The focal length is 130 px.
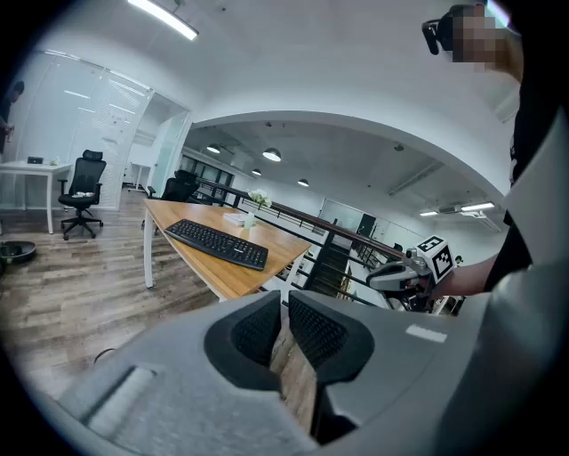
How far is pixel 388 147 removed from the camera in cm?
256.7

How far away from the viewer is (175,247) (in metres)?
0.438

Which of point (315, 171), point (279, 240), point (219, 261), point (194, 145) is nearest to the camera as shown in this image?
point (219, 261)

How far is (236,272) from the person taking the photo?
43.4 cm

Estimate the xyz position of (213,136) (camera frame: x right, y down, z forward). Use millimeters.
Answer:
(-2756, -3511, 4349)

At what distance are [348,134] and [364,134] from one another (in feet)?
1.444

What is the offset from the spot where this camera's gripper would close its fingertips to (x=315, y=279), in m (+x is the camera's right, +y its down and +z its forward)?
(0.327, 0.519, 1.250)

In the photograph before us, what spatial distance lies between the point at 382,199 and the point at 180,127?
7.188m

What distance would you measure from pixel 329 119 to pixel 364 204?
4.906 metres

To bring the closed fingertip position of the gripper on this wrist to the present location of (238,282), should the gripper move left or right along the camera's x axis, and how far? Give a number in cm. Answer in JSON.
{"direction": "left", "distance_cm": 15.1}

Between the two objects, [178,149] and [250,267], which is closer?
[250,267]

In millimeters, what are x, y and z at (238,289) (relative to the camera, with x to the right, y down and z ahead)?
(-134, 190, 364)

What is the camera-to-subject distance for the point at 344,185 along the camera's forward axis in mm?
5326

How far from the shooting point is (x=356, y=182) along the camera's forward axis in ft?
16.815

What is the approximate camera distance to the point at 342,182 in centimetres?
530.6

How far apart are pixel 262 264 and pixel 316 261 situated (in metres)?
0.963

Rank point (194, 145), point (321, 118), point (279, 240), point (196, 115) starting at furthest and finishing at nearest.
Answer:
point (194, 145)
point (196, 115)
point (321, 118)
point (279, 240)

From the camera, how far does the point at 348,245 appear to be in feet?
20.783

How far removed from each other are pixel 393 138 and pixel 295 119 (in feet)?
4.053

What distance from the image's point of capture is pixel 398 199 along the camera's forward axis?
4717 millimetres

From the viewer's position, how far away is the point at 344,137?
301.7cm

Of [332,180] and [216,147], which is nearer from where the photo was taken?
[216,147]

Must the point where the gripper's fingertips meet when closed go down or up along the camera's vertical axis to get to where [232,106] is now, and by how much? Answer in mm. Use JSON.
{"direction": "up", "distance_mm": 2107}

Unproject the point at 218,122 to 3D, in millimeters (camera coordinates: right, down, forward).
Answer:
(-1270, -2004, 2060)

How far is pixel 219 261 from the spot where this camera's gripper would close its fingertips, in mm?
431

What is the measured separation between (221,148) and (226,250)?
603.0 cm

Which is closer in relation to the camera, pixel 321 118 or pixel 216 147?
pixel 321 118
